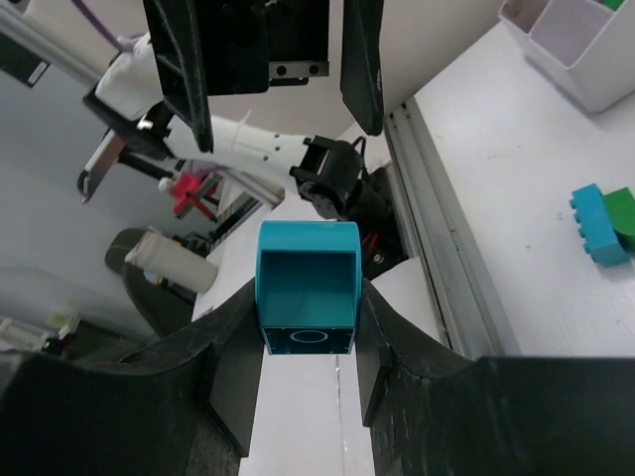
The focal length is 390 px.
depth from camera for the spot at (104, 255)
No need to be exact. Close to 103 inches.
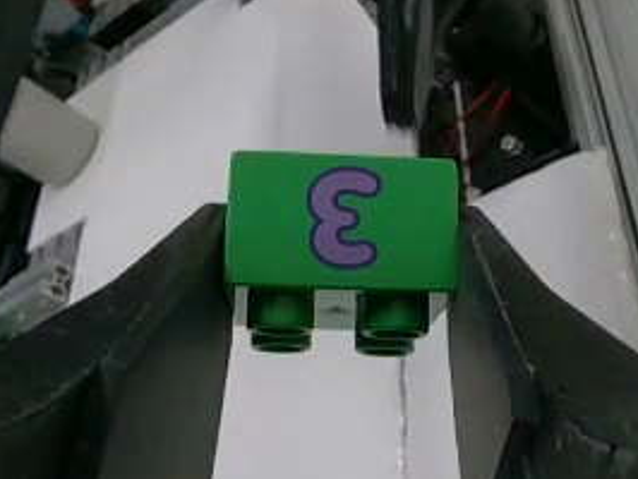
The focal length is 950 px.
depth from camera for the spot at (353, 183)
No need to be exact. Close to 5 inches.
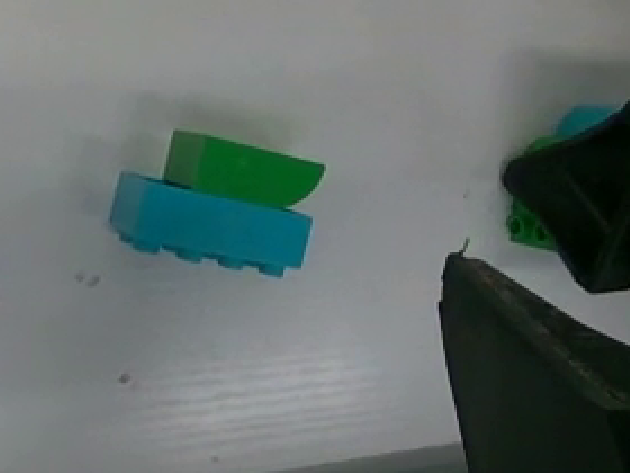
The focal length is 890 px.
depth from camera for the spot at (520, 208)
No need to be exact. Close to 15 inches.
